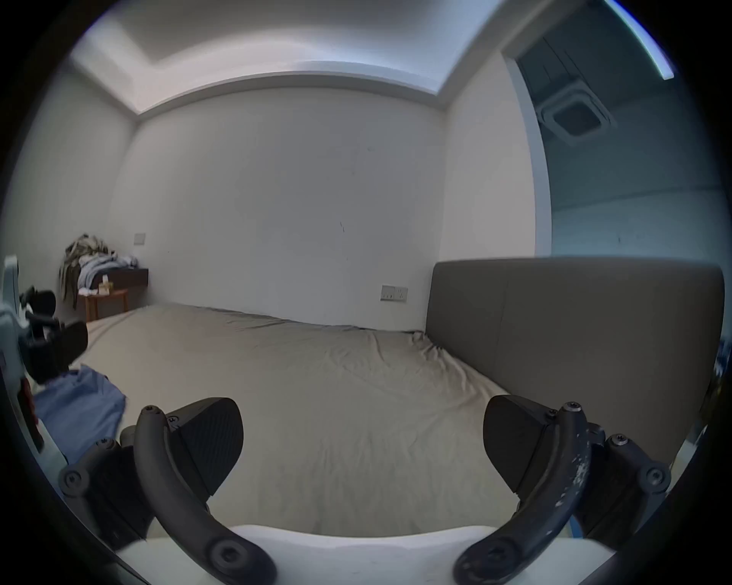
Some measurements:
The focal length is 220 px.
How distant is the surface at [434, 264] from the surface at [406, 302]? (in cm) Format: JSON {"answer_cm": 32.5}
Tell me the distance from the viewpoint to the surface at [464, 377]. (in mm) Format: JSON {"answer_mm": 767}
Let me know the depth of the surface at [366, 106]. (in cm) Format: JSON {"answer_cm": 125.1}
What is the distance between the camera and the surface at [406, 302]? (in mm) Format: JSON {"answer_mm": 1433}
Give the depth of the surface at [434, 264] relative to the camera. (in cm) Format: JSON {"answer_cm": 142.8}
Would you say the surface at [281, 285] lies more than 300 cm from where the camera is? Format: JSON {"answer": false}
